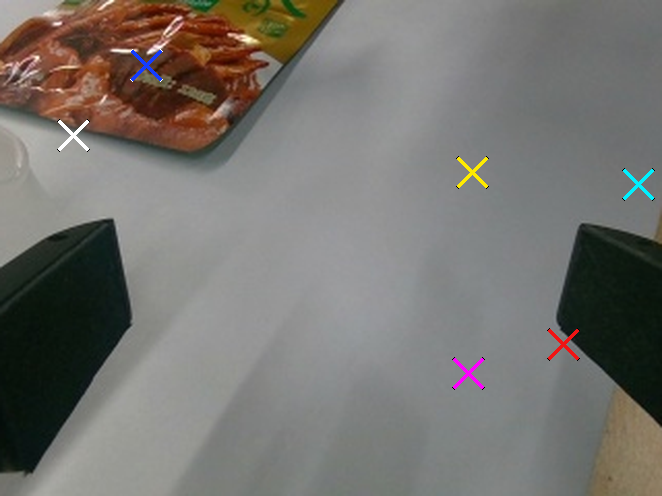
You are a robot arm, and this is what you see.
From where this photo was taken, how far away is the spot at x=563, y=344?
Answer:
I'd estimate 14.1 cm.
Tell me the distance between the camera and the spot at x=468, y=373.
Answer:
Maybe 13.7 cm.
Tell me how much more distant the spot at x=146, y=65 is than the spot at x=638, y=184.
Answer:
I'd say 3.8 cm.
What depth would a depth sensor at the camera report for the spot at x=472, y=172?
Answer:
Around 18.3 cm.
